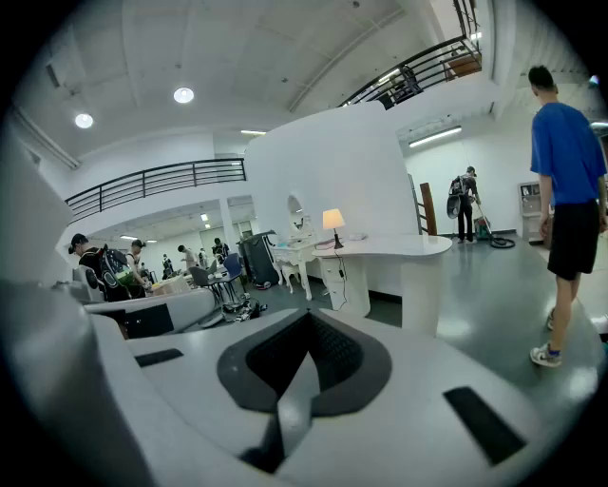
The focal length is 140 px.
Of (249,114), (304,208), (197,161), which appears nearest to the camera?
(304,208)

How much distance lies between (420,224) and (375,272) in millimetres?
701

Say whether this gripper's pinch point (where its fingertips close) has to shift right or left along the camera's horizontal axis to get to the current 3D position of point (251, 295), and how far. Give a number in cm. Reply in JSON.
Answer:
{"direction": "left", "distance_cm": 106.5}

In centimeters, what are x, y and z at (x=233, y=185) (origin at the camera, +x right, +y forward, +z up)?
(-230.8, 400.3, 169.9)

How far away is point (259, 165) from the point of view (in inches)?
123.34

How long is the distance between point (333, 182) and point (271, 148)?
70.78 inches

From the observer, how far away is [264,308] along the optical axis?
195.3 centimetres

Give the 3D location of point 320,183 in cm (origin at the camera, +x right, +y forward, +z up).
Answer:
(17.0, 181.8, 74.9)

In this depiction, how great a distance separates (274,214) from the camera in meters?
3.116

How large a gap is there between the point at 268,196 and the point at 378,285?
2.802 meters

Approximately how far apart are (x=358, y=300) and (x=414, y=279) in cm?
62.6

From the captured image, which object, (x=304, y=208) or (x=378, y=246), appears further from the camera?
(x=304, y=208)

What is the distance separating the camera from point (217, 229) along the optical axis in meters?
4.697

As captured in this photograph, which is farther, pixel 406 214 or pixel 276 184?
pixel 276 184

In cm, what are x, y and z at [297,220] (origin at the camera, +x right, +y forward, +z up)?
(-17.7, 255.4, 35.3)

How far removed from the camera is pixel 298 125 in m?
1.816

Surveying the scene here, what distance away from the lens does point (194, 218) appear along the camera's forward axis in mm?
4331

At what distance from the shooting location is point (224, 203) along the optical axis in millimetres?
3855

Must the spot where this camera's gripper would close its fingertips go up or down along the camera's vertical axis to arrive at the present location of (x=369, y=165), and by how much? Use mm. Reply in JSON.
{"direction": "up", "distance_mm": 779}

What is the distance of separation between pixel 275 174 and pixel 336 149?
5.037 feet

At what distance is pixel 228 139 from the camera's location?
14.151 feet

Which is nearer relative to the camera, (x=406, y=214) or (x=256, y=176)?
(x=406, y=214)

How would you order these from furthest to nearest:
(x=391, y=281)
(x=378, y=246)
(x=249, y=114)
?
(x=249, y=114), (x=391, y=281), (x=378, y=246)

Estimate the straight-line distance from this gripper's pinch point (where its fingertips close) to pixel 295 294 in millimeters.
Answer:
2298

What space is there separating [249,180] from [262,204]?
111.4cm

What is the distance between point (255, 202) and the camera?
3.886 meters

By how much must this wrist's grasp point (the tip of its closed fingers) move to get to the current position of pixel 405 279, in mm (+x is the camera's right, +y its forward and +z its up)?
(660, 732, -211)
